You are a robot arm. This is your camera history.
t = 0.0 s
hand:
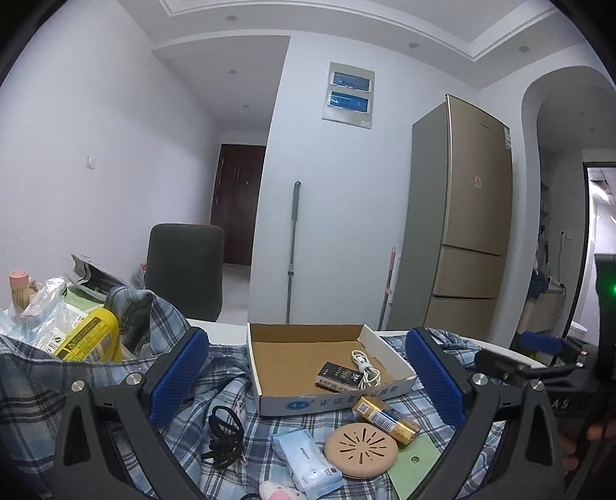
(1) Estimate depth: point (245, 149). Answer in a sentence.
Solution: From where the picture was taken, point (245, 149) is about 12.4 ft away.
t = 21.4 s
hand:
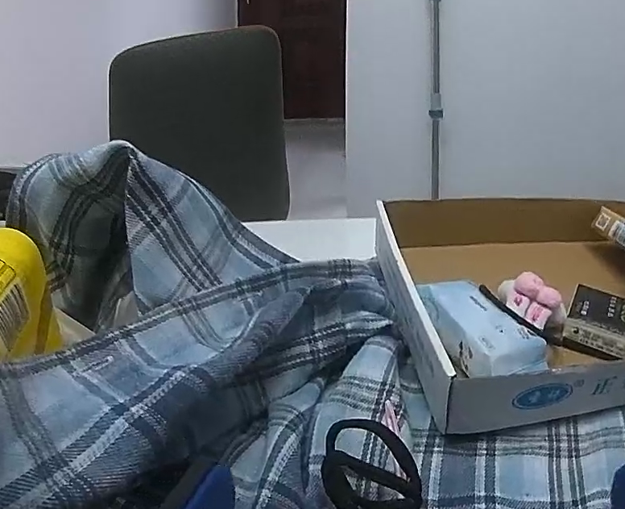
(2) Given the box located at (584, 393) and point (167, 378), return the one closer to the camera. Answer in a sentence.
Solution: Of the box located at (584, 393) and point (167, 378), the one in front from the camera's view is point (167, 378).
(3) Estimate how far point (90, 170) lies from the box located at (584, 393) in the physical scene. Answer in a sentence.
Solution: The direct distance between the box located at (584, 393) and point (90, 170) works out to 0.9 ft.
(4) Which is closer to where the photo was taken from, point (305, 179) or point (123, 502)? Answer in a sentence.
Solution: Between point (123, 502) and point (305, 179), the nearer to the camera turns out to be point (123, 502).
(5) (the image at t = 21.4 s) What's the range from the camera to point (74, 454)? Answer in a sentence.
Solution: The photo places point (74, 454) at a depth of 0.4 ft.
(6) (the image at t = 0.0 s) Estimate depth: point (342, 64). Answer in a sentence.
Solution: The distance from the camera to point (342, 64) comes out to 4.1 ft.
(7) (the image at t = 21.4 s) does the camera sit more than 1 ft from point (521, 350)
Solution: no
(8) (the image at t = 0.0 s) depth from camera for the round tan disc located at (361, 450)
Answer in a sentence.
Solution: The depth of the round tan disc located at (361, 450) is 0.6 ft.
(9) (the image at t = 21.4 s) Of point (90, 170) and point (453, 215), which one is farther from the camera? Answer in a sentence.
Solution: Between point (453, 215) and point (90, 170), the object deeper in the scene is point (453, 215).
